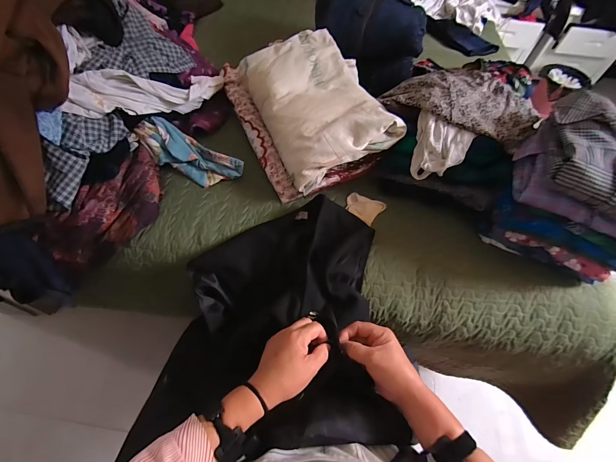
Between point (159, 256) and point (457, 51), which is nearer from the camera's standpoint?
point (159, 256)

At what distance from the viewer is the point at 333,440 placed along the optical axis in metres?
0.391

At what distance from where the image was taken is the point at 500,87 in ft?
2.030

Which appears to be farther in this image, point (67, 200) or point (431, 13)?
point (431, 13)

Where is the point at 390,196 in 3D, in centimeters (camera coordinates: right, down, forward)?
(19.0, -7.9, 70.0)

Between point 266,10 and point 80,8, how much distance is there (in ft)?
2.534

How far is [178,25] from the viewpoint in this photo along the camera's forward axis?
1.041 meters

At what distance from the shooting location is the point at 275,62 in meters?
0.712

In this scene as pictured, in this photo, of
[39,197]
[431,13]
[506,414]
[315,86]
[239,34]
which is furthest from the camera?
[431,13]

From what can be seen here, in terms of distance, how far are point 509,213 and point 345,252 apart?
31.1 cm

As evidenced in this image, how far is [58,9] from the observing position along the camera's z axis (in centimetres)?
56.4

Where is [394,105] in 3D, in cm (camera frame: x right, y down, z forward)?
(18.0, -26.1, 62.9)

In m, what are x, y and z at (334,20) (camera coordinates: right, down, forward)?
(0.067, -0.540, 0.774)

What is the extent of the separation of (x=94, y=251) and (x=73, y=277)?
8.3cm

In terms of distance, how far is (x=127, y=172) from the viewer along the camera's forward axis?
0.640 meters

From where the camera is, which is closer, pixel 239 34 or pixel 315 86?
pixel 315 86

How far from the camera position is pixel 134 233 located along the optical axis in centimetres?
61.4

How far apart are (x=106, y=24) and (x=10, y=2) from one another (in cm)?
16.0

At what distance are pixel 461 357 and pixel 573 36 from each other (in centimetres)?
205.0

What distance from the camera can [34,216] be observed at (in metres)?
0.563

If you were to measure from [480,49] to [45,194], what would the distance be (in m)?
1.359

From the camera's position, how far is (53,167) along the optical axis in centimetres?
57.8

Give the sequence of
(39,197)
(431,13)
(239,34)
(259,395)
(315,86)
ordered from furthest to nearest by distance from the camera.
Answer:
(431,13) → (239,34) → (315,86) → (39,197) → (259,395)
